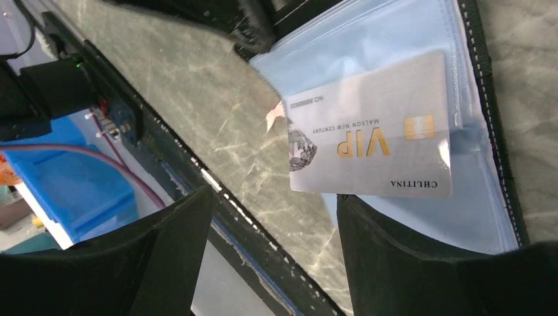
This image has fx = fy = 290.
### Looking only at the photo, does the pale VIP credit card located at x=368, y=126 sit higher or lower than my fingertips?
In the photo, the pale VIP credit card located at x=368, y=126 appears higher than the fingertips.

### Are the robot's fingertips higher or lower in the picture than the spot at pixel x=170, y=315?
The robot's fingertips are higher in the picture.

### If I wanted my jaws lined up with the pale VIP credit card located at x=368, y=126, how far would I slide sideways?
Relative to the jaws, the side-to-side position of the pale VIP credit card located at x=368, y=126 is 4.1 cm to the right.

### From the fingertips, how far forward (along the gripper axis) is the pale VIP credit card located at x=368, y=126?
Ignoring sideways offset, the pale VIP credit card located at x=368, y=126 is ahead of the fingertips along the gripper's pointing direction by 0.6 cm.

